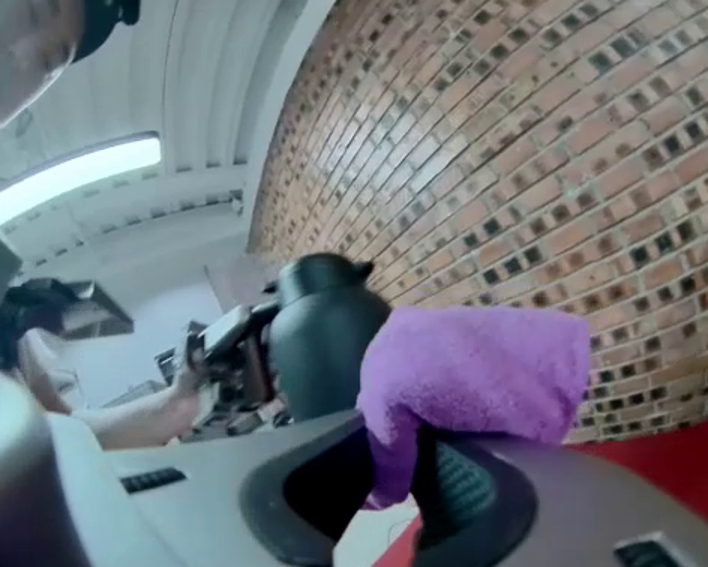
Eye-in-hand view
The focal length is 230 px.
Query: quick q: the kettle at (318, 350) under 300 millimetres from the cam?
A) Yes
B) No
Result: A
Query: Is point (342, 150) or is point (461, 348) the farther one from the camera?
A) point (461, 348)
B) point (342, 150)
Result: B
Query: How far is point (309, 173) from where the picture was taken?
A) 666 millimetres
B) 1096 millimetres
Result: B
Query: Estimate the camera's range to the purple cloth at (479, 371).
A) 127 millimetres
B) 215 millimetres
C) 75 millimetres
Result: C
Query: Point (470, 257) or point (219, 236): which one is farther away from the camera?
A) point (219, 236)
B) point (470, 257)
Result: A
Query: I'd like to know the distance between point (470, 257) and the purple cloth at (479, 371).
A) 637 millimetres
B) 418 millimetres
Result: A
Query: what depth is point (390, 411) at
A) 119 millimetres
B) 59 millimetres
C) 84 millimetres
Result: C
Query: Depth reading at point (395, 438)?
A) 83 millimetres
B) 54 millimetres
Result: A
